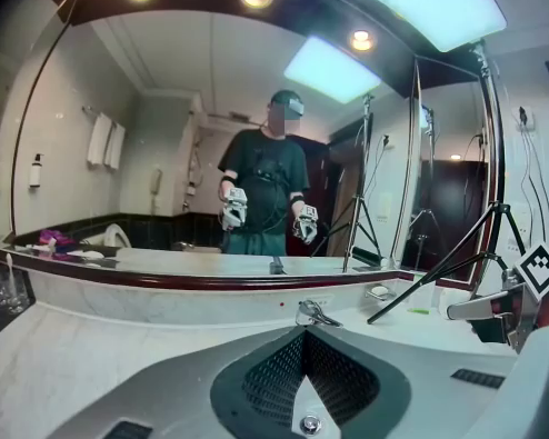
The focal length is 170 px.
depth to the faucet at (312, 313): 29.1 cm
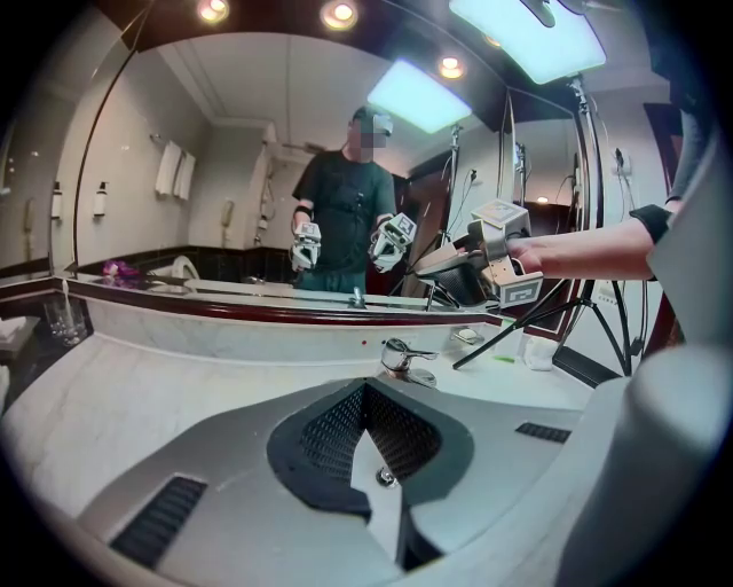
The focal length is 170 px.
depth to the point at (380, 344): 41.3 cm
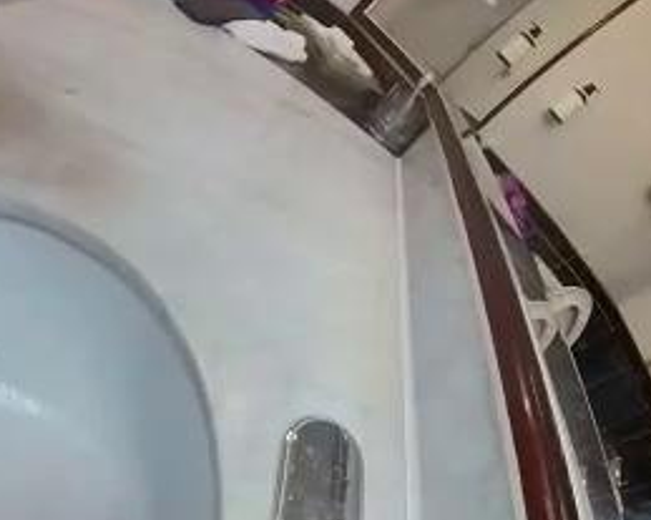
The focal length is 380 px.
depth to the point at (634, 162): 112.5 cm
